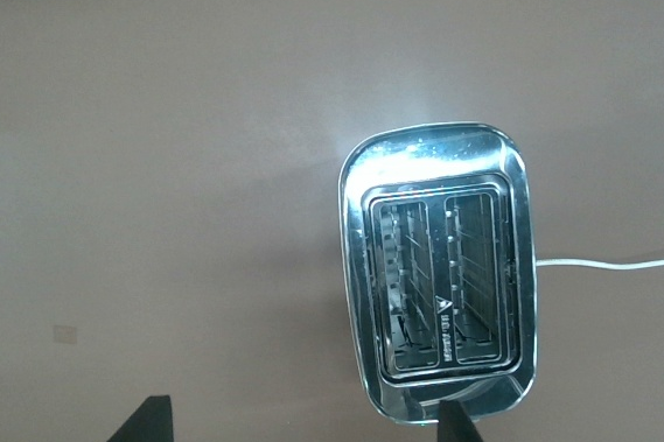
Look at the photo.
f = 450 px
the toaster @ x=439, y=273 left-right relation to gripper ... right
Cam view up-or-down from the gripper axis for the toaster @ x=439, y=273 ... up
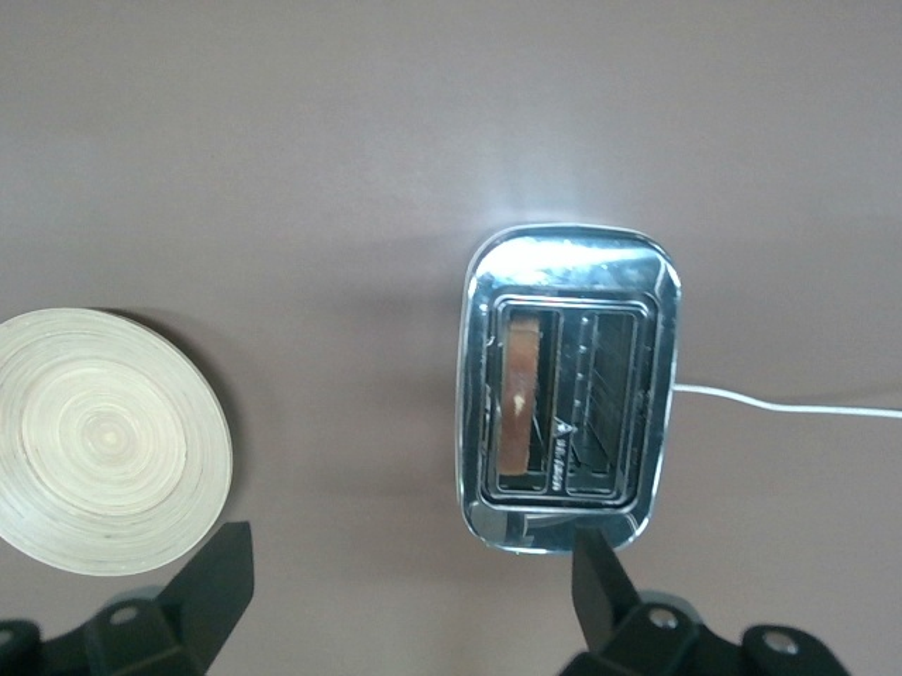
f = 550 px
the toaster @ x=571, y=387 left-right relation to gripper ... right
